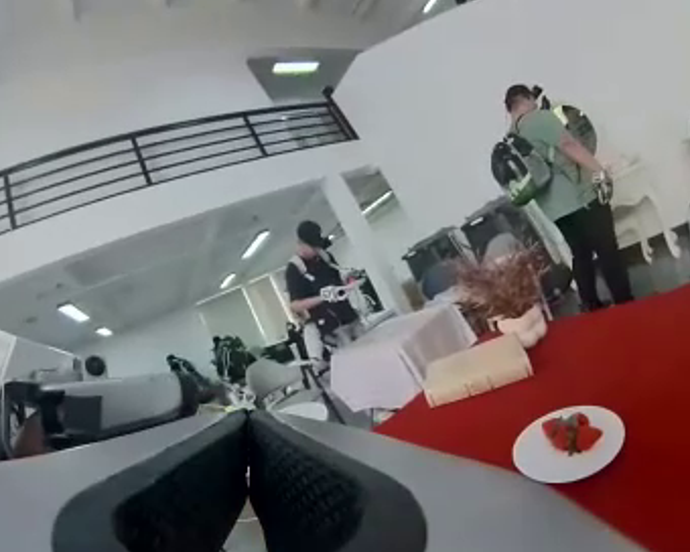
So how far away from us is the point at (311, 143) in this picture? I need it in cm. 403.3 centimetres.
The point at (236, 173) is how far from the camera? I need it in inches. 123.1 inches.
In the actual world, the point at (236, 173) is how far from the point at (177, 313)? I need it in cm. 323.0 centimetres.
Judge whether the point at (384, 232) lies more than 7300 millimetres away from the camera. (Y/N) N.
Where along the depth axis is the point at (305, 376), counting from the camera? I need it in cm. 241.0 centimetres.
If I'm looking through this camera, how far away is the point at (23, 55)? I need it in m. 1.950 metres.
